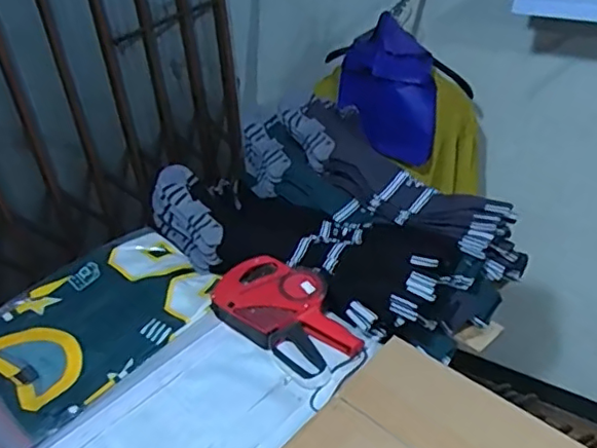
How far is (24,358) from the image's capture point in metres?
0.895

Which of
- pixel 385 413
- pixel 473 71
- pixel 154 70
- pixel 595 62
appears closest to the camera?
pixel 385 413

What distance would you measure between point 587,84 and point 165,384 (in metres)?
1.325

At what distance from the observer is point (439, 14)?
1.726m

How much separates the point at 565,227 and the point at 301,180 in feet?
3.311

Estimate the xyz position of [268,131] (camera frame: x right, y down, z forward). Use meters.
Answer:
(-0.062, -0.191, 1.259)

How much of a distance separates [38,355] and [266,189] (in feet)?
1.616

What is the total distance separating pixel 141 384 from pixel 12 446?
177mm

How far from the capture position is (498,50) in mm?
1665

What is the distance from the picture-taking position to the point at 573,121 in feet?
5.434

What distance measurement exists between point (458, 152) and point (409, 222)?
21.01 inches

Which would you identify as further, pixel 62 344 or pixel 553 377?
pixel 553 377

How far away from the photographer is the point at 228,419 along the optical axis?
0.772 m

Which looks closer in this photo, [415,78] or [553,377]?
[415,78]

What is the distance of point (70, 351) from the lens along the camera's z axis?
892 millimetres

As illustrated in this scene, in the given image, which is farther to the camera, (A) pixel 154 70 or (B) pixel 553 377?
(A) pixel 154 70

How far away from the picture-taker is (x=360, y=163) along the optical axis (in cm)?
116.8

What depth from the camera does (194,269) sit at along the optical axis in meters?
1.029

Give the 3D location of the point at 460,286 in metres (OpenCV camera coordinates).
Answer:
(0.267, 0.102, 1.012)

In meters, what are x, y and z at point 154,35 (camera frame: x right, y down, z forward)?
(-0.498, -0.652, 2.110)

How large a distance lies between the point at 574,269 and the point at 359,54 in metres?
0.928

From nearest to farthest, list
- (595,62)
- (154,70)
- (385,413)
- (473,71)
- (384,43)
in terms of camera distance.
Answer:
1. (385,413)
2. (384,43)
3. (595,62)
4. (473,71)
5. (154,70)

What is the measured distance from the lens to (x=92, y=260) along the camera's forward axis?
1038 millimetres
